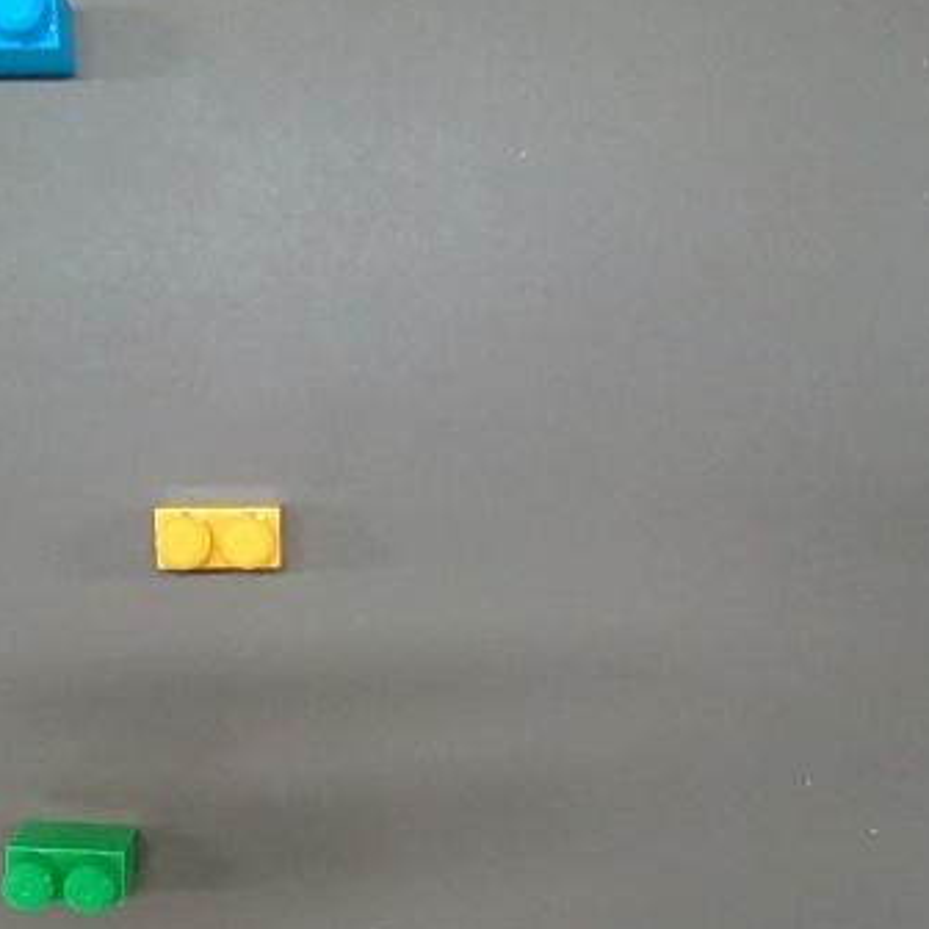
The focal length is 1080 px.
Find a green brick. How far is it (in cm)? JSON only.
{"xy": [76, 864], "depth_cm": 56.7}
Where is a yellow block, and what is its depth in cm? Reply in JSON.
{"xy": [197, 537], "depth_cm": 53.0}
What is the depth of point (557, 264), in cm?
55.9
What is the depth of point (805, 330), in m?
0.572
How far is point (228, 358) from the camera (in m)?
0.560
